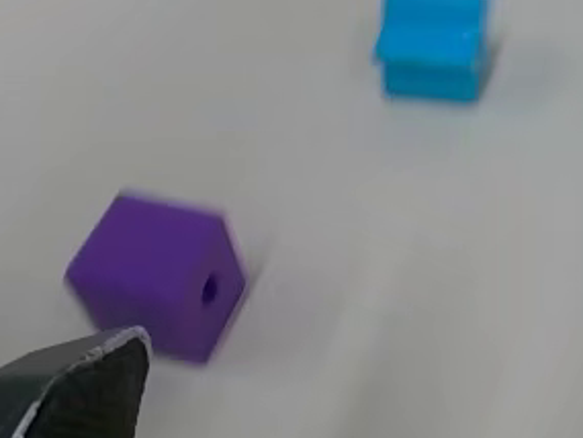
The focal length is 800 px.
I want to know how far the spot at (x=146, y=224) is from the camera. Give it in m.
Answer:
approximately 0.191 m
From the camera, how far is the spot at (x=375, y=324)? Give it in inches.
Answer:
approximately 7.6 in
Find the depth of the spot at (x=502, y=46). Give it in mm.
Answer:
approximately 261 mm
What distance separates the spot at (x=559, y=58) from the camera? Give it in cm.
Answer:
approximately 25.1 cm
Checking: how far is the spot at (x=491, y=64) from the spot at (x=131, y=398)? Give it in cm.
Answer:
approximately 19.2 cm
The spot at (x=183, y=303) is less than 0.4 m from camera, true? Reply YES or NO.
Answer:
YES
